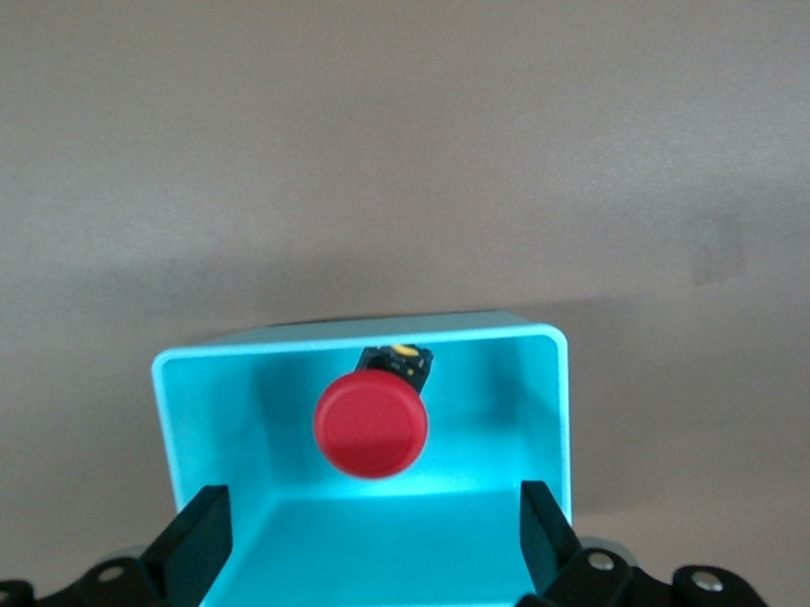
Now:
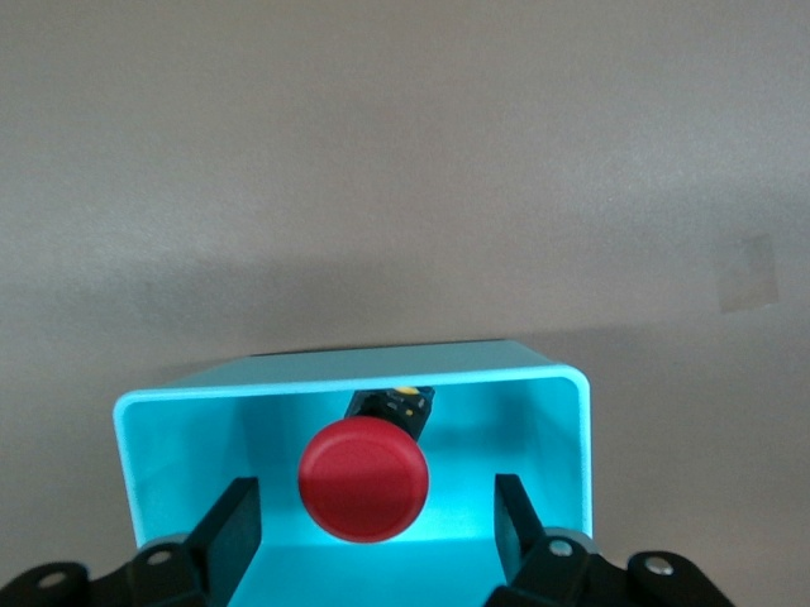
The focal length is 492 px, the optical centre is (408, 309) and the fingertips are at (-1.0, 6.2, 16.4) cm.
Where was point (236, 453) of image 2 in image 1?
[253, 414]
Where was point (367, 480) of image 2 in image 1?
[373, 423]
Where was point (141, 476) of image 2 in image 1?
[176, 426]
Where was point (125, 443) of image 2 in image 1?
[163, 394]
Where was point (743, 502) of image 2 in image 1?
[714, 458]
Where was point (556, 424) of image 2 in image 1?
[540, 383]
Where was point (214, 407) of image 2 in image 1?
[235, 371]
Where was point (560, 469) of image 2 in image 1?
[544, 423]
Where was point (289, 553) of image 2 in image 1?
[302, 506]
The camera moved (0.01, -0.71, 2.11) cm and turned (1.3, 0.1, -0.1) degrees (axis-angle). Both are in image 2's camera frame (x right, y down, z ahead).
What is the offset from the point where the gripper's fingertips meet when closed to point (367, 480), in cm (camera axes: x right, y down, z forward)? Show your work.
In image 1: (373, 423)
Lens distortion: small
Without the rotation = (373, 423) rotated by (-1.3, -0.1, 0.1) degrees = (372, 435)
Shift in y = 435 - 480 = -45 px
Pixels from centre = 435 - 309 = 126 px
Depth = (focal length × move down - pixels from centre × move ahead) / shift = (492 × (-0.71) - 126 × 2.11) / (-45) = (-349.32 - 265.86) / (-45) = -615.18 / (-45) = 13.7 cm
Right of the camera = (x - centre x) × depth / focal length = (367 - 408) × 13.7 / 492 = -1.1 cm
Down from the camera = (y - centre y) × depth / focal length = (480 - 309) × 13.7 / 492 = 4.8 cm
From the fingertips = (right, down, depth) - fingertips = (-1.1, 4.8, 13.7) - (-1.0, 6.2, 16.4) = (-0.1, -1.4, -2.7) cm
Would the fingertips close on that exact spot? maybe
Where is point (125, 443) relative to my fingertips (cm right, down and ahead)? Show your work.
In image 1: (163, 394)
Lens distortion: small
Without the rotation = (163, 394) rotated by (-1.3, -0.1, 0.1) degrees = (161, 405)
Shift in y = 405 - 443 = -38 px
Pixels from centre = 405 - 309 = 96 px
Depth = (focal length × move down - pixels from centre × move ahead) / shift = (492 × (-0.71) - 96 × 2.11) / (-38) = (-349.32 - 202.56) / (-38) = -551.88 / (-38) = 14.5 cm
Right of the camera = (x - centre x) × depth / focal length = (125 - 408) × 14.5 / 492 = -8.3 cm
Down from the camera = (y - centre y) × depth / focal length = (443 - 309) × 14.5 / 492 = 3.9 cm
From the fingertips = (right, down, depth) - fingertips = (-8.3, 3.9, 14.5) - (-1.0, 6.2, 16.4) = (-7.3, -2.3, -1.9) cm
Would the fingertips close on that exact spot? no
